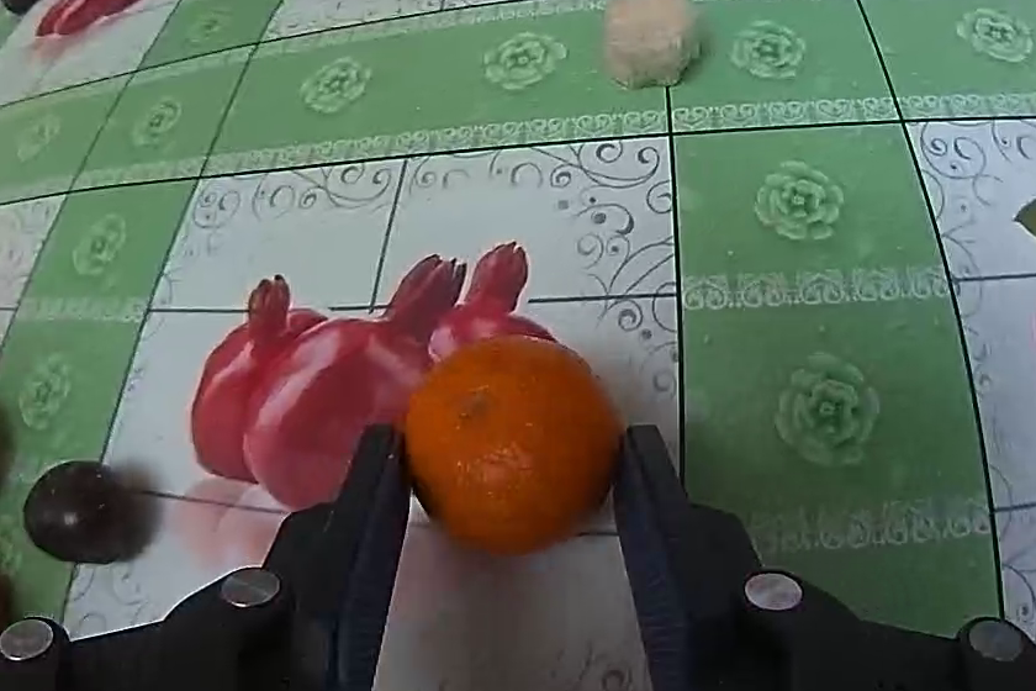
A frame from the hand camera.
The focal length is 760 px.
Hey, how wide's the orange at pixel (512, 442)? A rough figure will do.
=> 32 millimeters
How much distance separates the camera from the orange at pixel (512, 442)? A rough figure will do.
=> 105 millimeters
